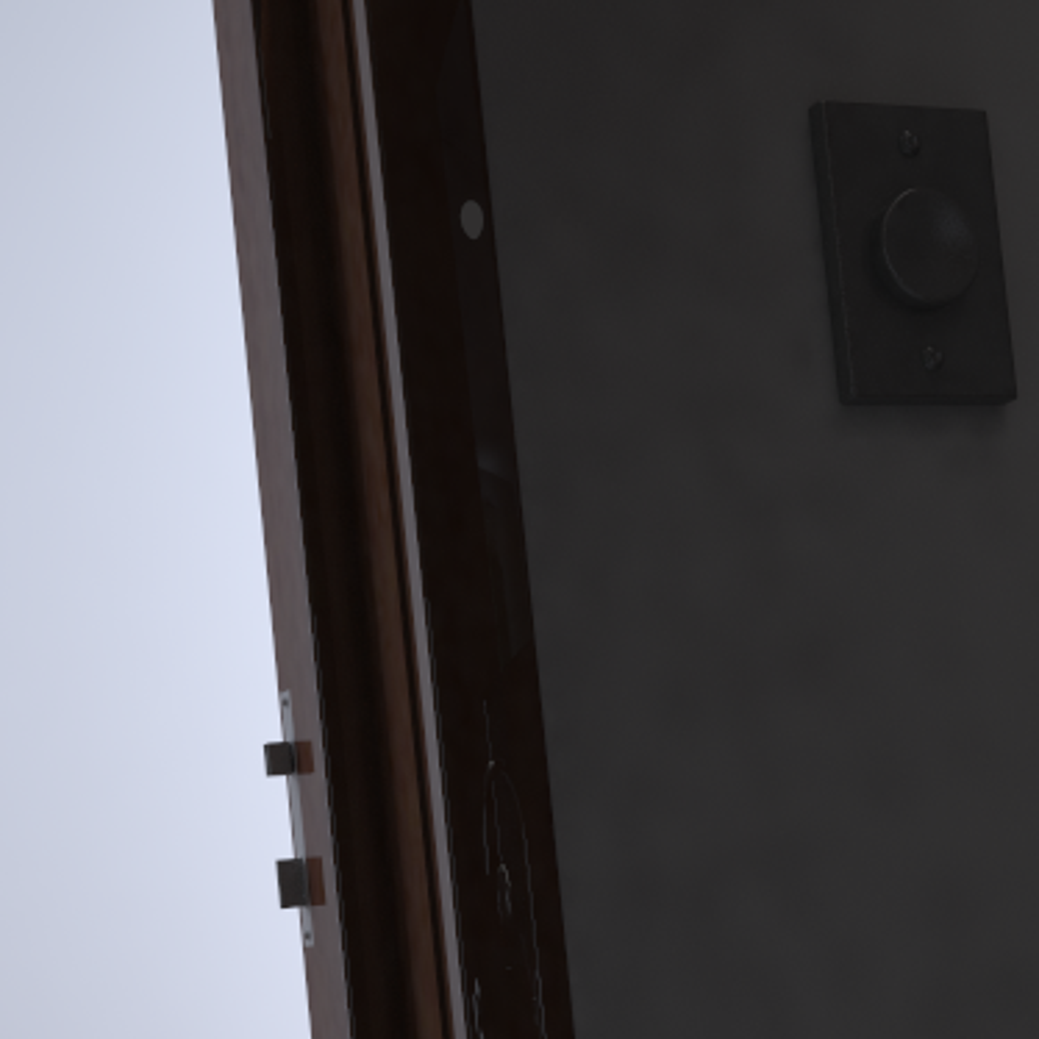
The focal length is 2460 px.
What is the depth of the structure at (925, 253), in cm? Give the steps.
Edges: (898, 105), (929, 405)
Physical span: about 16.4 cm
Apparent span = sqrt((929 - 898)^2 + (405 - 105)^2) = 302 px
Distance from the camera = focal length * physical span / apparent span = 2460 * 16.4 / 302 = 133.6 cm
